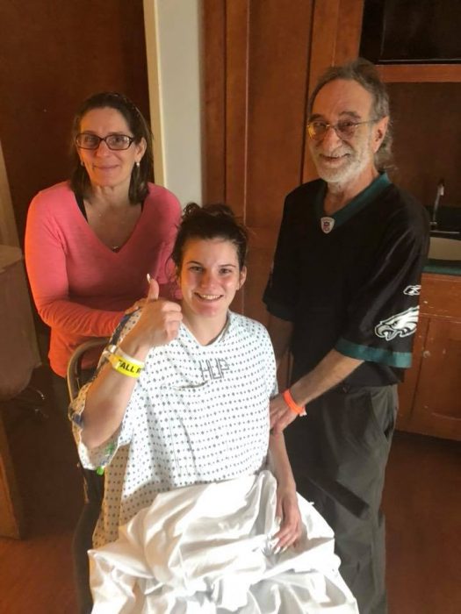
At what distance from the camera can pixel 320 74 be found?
6.09 feet

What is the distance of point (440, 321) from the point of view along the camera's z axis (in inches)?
81.0

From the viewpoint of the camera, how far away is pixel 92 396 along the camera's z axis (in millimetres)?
984

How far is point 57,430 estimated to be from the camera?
244 cm

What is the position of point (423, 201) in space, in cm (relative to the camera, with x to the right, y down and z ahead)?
(94, -51, 241)

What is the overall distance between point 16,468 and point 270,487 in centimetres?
152

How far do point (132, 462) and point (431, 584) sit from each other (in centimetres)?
134

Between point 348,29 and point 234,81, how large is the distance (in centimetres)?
45

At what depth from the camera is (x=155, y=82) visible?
79.5 inches

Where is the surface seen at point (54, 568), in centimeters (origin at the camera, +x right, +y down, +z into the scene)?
(-63, 94, 178)

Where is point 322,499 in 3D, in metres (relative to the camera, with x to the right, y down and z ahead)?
(0.27, 0.56, 1.44)

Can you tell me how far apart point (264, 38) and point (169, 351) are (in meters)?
1.37

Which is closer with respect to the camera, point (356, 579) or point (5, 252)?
point (356, 579)

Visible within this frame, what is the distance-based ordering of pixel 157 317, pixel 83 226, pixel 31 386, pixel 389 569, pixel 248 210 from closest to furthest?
pixel 157 317
pixel 83 226
pixel 389 569
pixel 248 210
pixel 31 386

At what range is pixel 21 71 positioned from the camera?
2.29 m

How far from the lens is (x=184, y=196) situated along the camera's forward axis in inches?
87.1

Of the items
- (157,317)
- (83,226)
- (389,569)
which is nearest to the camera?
(157,317)

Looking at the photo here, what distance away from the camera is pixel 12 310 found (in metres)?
2.13

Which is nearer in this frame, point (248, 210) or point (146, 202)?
point (146, 202)

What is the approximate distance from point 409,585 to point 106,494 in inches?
49.7

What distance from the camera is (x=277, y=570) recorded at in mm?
1052

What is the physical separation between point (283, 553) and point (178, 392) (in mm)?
421

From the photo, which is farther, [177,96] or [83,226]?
[177,96]
